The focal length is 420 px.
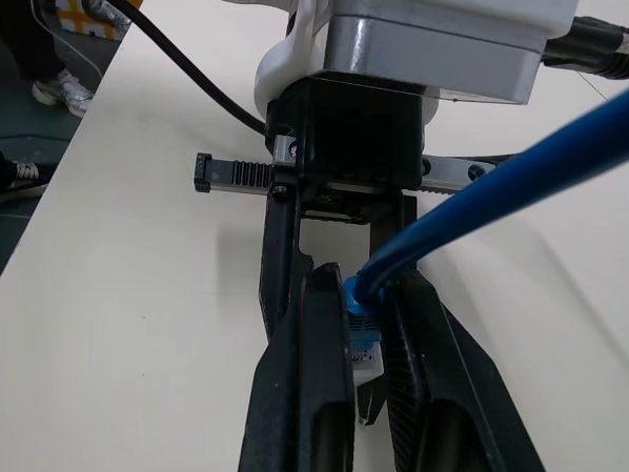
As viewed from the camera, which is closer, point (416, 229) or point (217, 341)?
point (416, 229)

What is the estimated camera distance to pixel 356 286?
0.270ft

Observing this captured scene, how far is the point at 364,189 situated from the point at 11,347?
13.4 centimetres

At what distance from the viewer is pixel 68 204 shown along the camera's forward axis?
0.619ft

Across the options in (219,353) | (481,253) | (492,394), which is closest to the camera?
(492,394)

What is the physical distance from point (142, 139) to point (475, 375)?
8.25 inches

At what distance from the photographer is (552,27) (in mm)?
71

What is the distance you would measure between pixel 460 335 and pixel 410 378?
0.012 m

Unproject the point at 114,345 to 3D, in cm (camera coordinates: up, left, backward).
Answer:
(-4.0, 7.2, -14.9)

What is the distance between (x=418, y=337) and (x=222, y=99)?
169 millimetres

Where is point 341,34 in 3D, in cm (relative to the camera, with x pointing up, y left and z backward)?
(3.5, -0.5, -7.1)

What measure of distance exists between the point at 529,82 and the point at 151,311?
0.144 meters

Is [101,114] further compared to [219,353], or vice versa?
[101,114]

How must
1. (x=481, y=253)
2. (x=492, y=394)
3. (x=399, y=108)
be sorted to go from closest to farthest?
(x=492, y=394)
(x=399, y=108)
(x=481, y=253)

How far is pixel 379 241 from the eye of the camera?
0.146 meters

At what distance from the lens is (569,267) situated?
0.204 m

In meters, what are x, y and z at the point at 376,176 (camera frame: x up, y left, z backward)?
(0.017, -0.018, -0.119)

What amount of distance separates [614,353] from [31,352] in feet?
0.758

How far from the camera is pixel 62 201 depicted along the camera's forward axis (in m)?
0.190

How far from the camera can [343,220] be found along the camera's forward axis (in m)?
0.162

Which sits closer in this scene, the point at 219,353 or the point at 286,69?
the point at 286,69

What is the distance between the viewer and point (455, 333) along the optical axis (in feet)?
0.225

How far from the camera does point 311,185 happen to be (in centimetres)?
12.4
